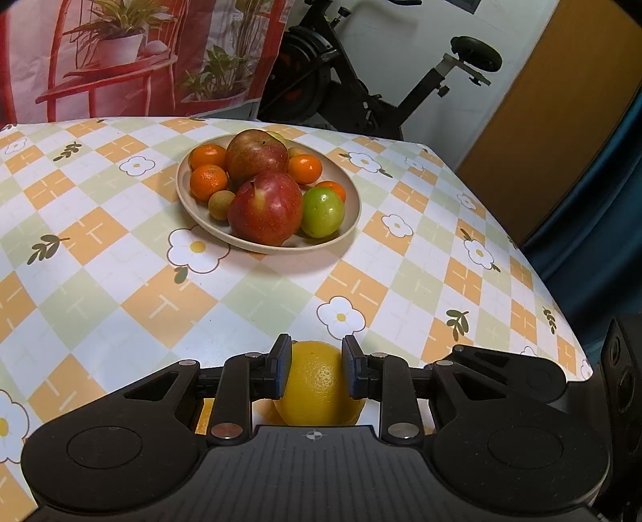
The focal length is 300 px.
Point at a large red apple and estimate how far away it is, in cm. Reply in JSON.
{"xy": [266, 209], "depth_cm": 22.4}
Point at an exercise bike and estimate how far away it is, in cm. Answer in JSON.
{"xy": [301, 87], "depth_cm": 115.9}
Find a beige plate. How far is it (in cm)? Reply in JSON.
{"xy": [195, 207], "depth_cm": 25.5}
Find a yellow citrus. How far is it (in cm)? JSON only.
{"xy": [315, 397], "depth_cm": 14.0}
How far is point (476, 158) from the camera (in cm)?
75.3
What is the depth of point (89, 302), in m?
0.180
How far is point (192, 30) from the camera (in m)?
0.634
